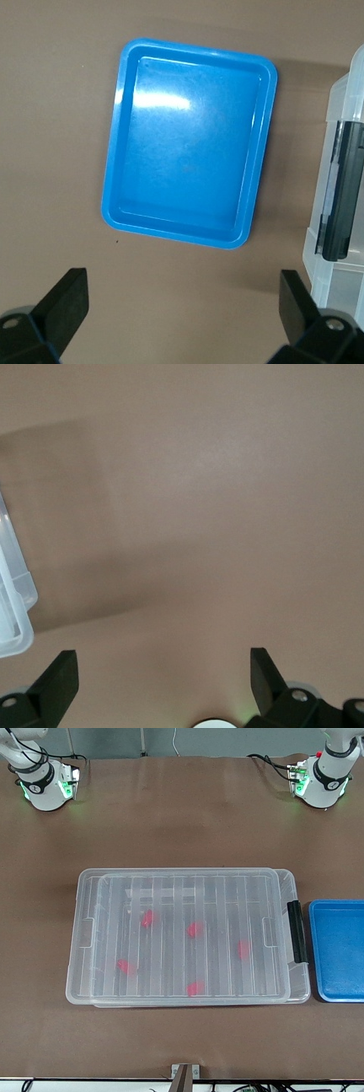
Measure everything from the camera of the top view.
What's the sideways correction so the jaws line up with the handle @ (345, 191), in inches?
right: 7.3 in
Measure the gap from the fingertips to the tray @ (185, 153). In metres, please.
0.428 m
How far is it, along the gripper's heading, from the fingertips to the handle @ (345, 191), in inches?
9.6 in
